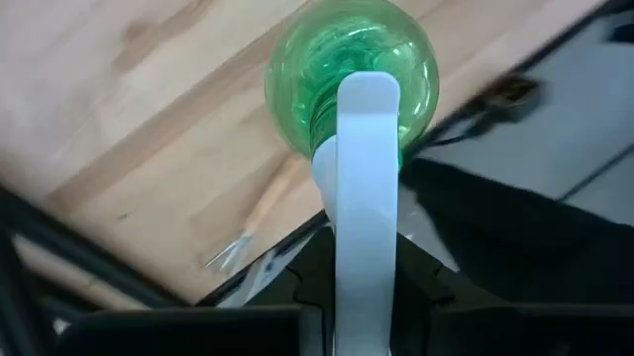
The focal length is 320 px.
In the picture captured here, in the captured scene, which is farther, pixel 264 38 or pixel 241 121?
pixel 241 121

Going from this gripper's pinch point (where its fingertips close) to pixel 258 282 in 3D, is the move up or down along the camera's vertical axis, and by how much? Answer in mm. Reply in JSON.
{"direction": "down", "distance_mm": 96}

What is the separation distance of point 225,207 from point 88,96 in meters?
0.15

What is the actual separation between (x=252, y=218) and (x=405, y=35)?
0.26m

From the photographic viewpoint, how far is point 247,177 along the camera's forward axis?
0.33 m

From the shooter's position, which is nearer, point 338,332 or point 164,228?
point 338,332

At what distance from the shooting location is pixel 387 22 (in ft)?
0.47

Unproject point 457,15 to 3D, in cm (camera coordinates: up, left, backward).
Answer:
(16.6, -13.8, -31.7)

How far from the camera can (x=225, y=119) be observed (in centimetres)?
29.5

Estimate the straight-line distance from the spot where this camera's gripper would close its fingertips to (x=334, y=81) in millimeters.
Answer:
68

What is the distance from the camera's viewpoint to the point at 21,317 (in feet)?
0.80

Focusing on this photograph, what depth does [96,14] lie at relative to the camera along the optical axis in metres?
0.23

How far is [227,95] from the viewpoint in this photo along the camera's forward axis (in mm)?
285

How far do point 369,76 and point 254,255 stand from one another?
0.34 metres

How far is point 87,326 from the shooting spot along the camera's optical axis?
0.04 meters

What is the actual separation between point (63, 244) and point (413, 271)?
332 mm

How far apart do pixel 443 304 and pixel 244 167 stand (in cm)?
28.5

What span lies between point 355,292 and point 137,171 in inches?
10.99

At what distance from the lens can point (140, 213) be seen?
0.31 meters

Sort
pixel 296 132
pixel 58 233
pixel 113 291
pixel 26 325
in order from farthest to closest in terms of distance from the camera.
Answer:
1. pixel 113 291
2. pixel 58 233
3. pixel 26 325
4. pixel 296 132

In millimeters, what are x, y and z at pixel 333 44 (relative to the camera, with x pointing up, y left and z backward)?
(60, -6, -139)

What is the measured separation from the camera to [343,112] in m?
0.08

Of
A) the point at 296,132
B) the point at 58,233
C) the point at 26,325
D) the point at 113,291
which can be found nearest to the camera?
the point at 296,132

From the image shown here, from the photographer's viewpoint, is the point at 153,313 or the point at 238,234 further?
the point at 238,234

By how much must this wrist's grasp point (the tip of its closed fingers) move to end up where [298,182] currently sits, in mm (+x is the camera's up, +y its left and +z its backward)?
(17, 33, -242)

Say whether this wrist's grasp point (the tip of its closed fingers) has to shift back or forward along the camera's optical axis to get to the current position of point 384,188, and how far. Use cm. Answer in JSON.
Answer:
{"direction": "back", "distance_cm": 3.3}

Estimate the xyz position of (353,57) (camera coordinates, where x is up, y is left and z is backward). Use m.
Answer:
(0.053, -0.015, -0.137)
